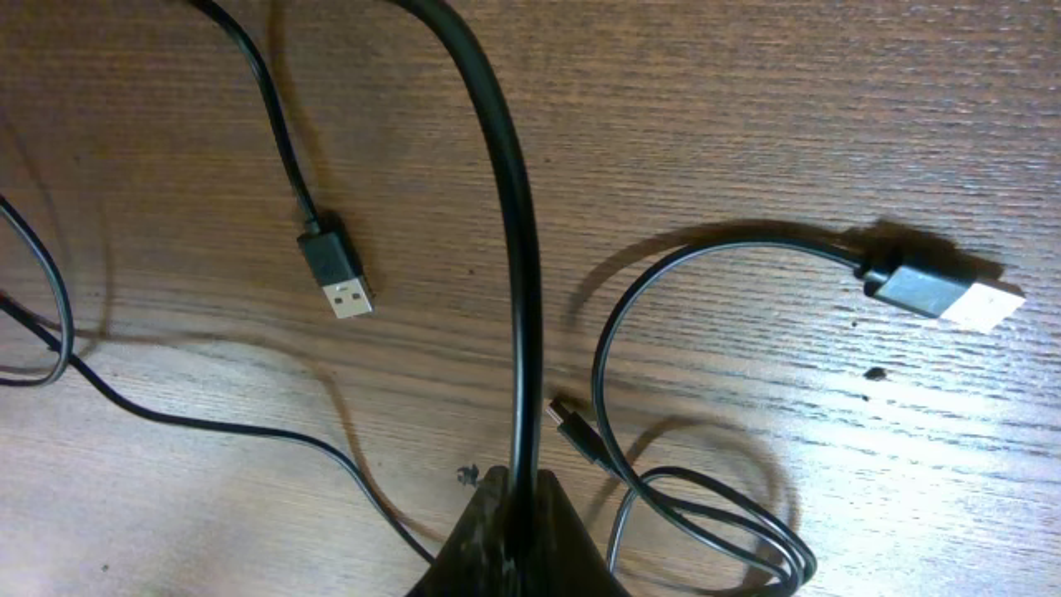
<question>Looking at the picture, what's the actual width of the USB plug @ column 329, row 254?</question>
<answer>Close to 1.4 centimeters.</answer>
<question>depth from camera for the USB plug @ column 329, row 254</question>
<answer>The camera is 16.0 centimeters from the USB plug @ column 329, row 254.</answer>
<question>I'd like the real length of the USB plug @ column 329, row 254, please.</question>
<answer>Roughly 3.1 centimeters.</answer>
